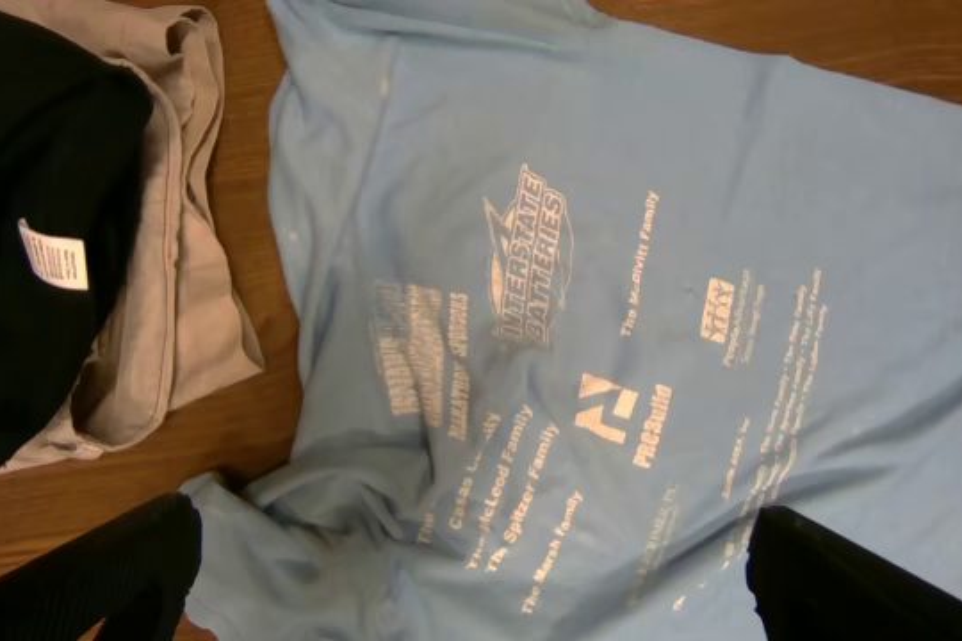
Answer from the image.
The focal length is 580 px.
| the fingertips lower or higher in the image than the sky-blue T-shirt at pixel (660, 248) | lower |
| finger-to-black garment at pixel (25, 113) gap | 310 mm |
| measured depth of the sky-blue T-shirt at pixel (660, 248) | 388 mm |
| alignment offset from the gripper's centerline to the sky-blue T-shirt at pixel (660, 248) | right 121 mm; down 54 mm |
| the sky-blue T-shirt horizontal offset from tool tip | right 121 mm |
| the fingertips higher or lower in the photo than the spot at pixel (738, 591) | higher |
